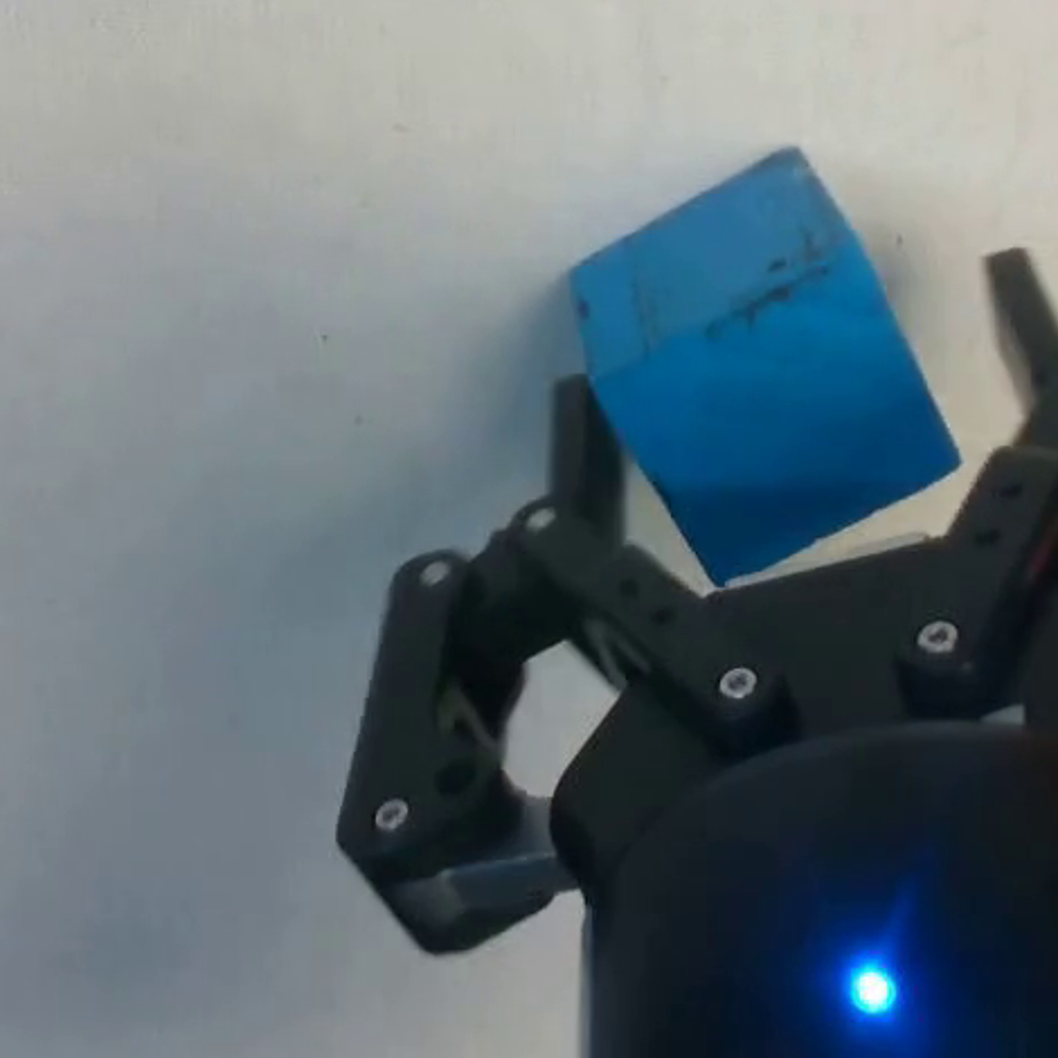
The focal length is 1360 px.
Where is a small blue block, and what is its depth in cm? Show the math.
Location: (757, 377)
Opposite edges: (620, 435), (886, 302)
Size in the image = sqrt((886 - 620)^2 + (435 - 302)^2) = 297 px
Physical size ≈ 4.5 cm
Distance = focal length * physical size / size in the image = 1360 * 4.5 / 297 = 20.6 cm
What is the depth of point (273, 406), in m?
0.28
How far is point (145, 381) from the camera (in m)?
0.27
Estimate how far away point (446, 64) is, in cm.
24.3
